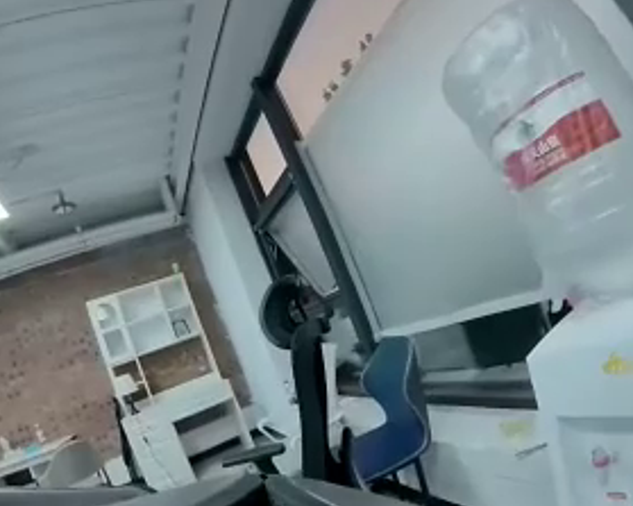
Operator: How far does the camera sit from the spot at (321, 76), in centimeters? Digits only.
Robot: 192.6
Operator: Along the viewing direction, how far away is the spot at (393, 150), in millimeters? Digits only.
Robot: 1612
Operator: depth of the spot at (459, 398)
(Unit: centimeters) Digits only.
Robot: 145.9
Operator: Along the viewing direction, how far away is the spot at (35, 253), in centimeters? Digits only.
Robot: 277.0
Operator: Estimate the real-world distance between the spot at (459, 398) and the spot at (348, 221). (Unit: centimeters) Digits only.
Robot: 113.1
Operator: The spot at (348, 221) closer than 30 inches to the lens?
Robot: no
